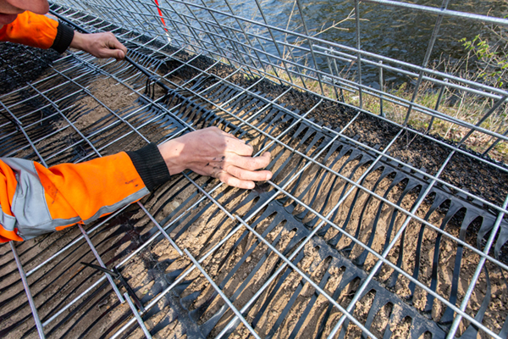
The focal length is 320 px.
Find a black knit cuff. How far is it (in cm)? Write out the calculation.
Location: (150, 166)
Opposite edges: (140, 148), (160, 184)
Span in pixels = √((160 − 140)² + (184 − 148)²) = 41 px
Real span ≈ 7.5 cm
Distance = focal length × real span ÷ span in pixels = 320 × 7.5 ÷ 41 = 58.5 cm
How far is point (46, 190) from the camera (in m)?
0.52
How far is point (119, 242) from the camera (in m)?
0.57
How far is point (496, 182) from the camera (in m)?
0.53
